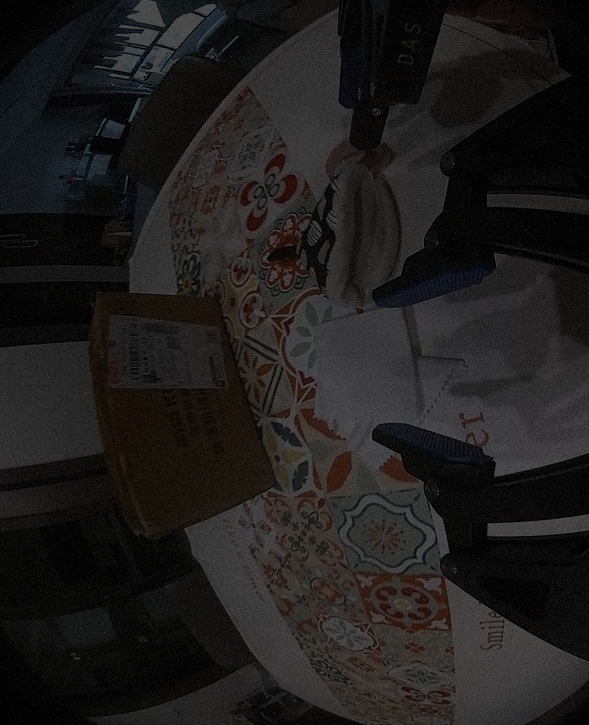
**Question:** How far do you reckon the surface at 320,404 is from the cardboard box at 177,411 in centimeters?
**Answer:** ~13.0cm

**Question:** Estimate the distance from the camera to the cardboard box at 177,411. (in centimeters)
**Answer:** ~23.2cm

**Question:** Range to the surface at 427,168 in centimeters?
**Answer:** ~15.2cm

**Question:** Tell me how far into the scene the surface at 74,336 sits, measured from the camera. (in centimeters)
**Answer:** ~258.7cm

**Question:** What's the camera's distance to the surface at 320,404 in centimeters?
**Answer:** ~22.5cm

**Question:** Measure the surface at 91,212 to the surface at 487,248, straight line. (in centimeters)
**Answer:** ~325.9cm

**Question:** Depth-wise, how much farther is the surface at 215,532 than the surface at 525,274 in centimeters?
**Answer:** ~28.9cm

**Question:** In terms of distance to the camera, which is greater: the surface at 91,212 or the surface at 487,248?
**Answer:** the surface at 91,212

